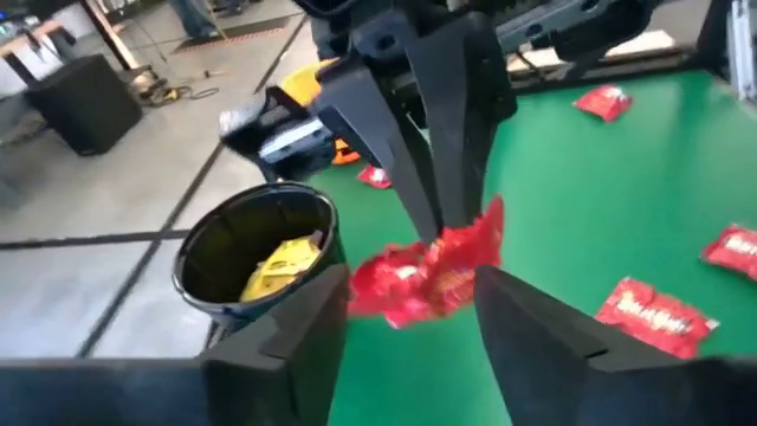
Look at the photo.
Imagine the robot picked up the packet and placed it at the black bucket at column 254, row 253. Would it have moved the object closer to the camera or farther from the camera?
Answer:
farther
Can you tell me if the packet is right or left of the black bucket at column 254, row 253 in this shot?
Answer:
right
